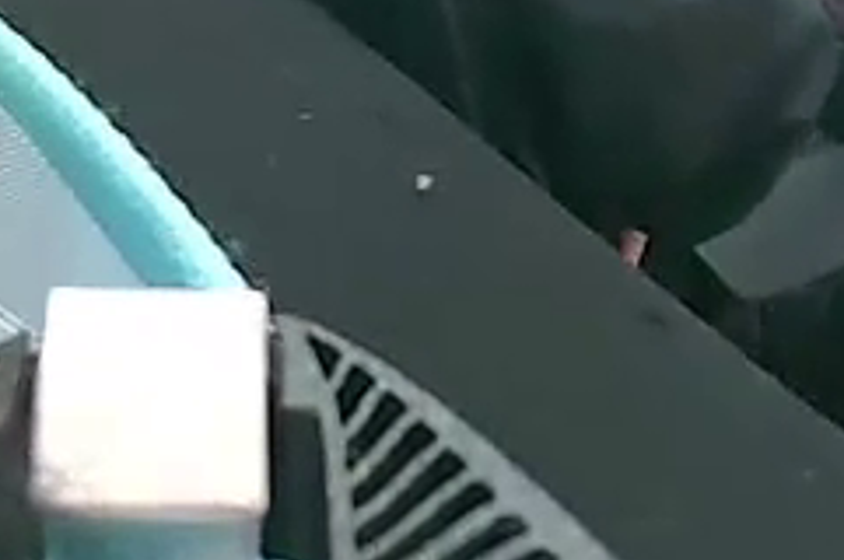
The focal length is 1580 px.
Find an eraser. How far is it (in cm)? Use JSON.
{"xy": [148, 407], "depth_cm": 12.2}
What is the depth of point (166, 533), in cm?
12.0
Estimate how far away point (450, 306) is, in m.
0.413
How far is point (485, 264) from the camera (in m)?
0.436
